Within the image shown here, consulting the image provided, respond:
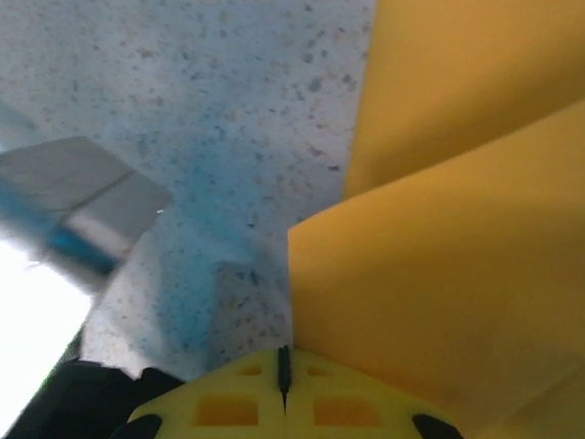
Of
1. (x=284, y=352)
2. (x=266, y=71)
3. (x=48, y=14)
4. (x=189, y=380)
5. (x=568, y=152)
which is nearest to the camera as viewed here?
(x=568, y=152)

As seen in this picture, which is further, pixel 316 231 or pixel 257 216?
pixel 257 216

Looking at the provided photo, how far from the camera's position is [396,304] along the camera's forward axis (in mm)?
79

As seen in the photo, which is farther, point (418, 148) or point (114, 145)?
point (114, 145)

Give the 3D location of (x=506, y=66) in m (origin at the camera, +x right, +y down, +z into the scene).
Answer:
(0.037, -0.027, 0.071)

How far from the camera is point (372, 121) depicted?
0.089 metres

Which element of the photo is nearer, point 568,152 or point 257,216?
point 568,152

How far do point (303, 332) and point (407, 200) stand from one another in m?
0.036

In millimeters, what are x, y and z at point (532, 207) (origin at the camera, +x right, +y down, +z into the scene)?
(39, -2, 67)

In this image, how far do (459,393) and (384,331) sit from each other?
0.018 meters

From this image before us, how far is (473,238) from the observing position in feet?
0.235

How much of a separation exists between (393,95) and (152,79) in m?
0.096

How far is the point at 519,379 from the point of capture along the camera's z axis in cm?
7.1

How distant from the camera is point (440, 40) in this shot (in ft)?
0.258

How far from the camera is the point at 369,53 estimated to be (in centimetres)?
8.8

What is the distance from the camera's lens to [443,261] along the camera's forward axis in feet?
0.244

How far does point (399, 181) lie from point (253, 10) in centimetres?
6.6

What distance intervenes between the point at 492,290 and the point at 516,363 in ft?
0.044

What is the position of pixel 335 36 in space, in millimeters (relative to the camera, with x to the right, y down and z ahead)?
(10, -43, 94)

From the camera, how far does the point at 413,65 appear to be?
82mm

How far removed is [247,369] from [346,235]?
0.110 ft

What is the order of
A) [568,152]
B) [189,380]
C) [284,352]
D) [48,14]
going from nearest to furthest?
[568,152] < [284,352] < [189,380] < [48,14]

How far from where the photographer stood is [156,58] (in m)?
0.141
